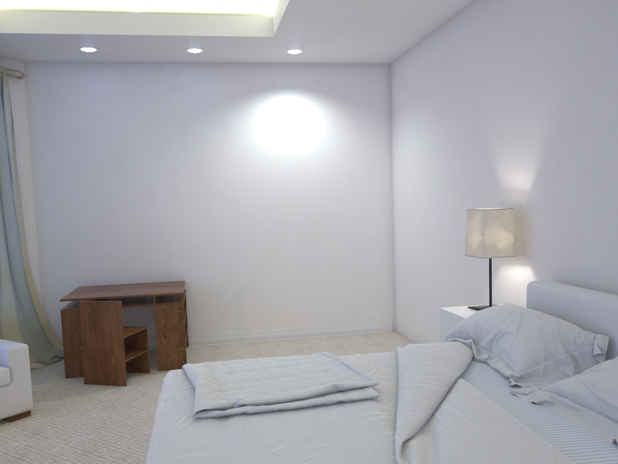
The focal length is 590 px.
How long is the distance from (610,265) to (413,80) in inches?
108

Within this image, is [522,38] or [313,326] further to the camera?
[313,326]

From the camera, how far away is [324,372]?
7.99 ft

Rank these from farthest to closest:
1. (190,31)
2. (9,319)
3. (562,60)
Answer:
(9,319) → (190,31) → (562,60)

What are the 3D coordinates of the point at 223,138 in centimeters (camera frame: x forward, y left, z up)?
(529, 76, 83)

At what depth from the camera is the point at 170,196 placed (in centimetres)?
522

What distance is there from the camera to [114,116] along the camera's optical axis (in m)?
5.12

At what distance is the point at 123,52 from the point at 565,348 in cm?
396

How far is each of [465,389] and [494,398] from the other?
0.14 metres

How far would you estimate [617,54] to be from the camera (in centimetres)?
259

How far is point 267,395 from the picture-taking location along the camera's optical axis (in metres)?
2.15

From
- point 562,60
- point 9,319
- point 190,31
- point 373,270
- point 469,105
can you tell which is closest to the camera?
point 562,60

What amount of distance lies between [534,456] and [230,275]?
4.01 metres

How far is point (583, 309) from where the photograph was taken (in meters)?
2.58

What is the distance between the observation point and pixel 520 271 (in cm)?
340

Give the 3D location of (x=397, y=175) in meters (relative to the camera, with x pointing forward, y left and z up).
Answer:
(5.44, -0.81, 0.51)

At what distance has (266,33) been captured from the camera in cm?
449

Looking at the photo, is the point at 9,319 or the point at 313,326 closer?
the point at 9,319

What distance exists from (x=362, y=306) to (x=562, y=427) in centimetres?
372

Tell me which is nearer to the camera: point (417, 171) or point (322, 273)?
point (417, 171)

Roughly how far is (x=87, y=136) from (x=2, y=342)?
209 centimetres

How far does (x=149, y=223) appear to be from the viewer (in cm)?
520

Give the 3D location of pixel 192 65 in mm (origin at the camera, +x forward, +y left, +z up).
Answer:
(5217, 1014, 1445)
